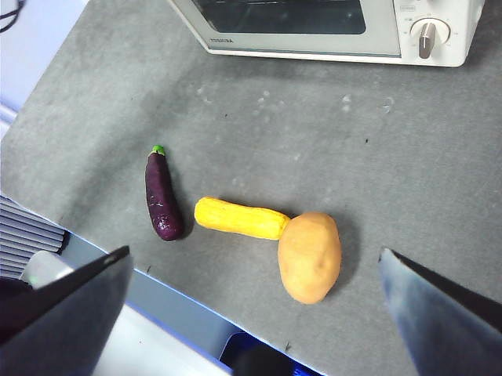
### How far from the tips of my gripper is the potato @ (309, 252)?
21.3 centimeters

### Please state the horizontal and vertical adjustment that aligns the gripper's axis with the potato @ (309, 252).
right by 5.0 centimeters and down by 10.9 centimeters

